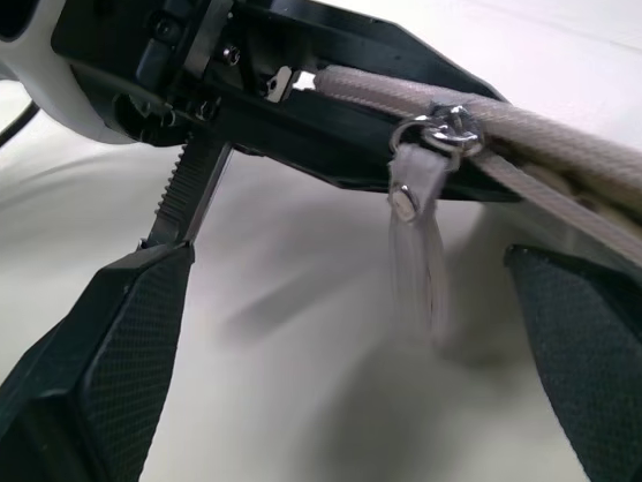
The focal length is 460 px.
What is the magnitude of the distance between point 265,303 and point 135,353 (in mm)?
83

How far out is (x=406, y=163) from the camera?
0.085 m

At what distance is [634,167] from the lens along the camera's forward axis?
0.071 metres

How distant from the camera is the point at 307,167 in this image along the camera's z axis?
0.337 ft

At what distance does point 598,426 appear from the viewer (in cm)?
7.1

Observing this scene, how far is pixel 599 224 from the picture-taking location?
0.255ft

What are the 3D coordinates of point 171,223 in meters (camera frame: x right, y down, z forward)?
(-0.041, -0.005, 0.123)

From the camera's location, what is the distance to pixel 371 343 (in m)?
0.135

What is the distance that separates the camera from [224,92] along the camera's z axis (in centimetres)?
9.9

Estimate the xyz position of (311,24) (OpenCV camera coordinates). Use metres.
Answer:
(-0.002, -0.047, 0.098)

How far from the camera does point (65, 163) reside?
0.771ft

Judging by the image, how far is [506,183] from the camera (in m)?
0.082

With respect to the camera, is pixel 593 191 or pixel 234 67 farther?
pixel 234 67

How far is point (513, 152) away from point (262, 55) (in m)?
0.063

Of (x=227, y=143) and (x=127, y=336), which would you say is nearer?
(x=127, y=336)

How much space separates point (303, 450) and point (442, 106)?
89mm

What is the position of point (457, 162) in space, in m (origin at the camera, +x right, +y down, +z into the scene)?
(0.025, -0.015, 0.084)

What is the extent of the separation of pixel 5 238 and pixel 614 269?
0.234 meters

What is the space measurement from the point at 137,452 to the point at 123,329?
0.069 ft

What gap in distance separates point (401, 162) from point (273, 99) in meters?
0.043

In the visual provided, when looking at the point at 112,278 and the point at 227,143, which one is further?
the point at 227,143
